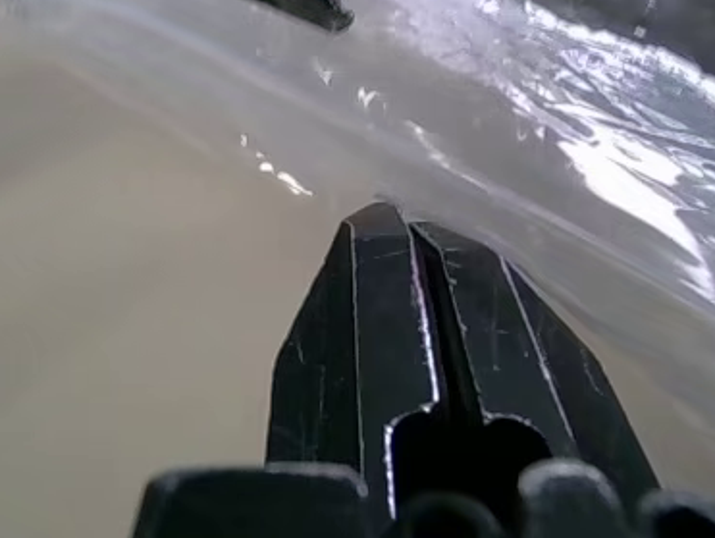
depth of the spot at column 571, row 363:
6.9 centimetres
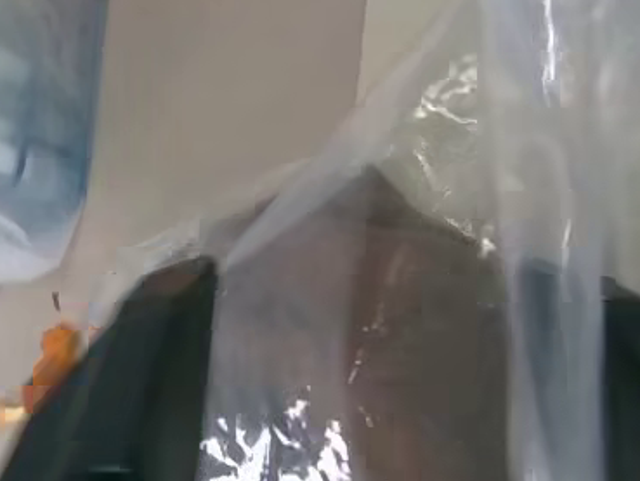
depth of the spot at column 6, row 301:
38.2 centimetres
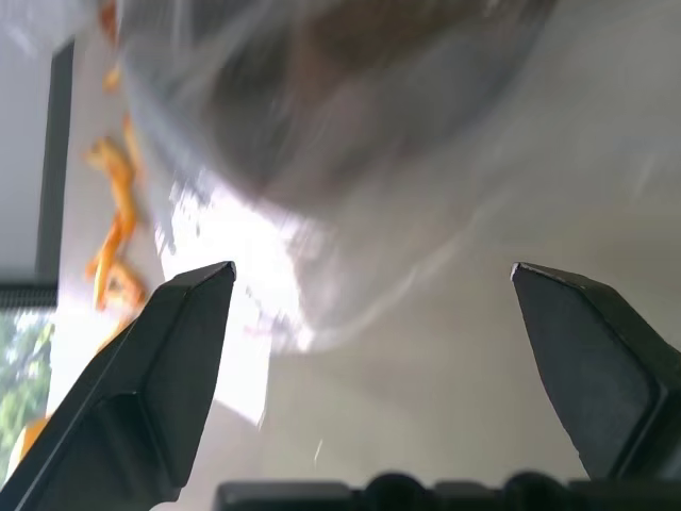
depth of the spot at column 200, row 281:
8.1 centimetres
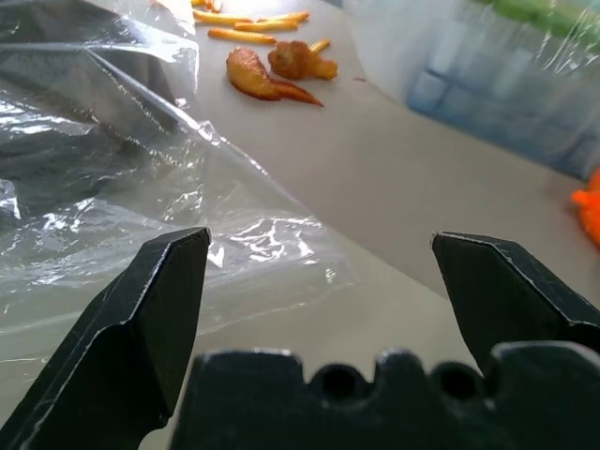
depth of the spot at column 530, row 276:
6.5 centimetres
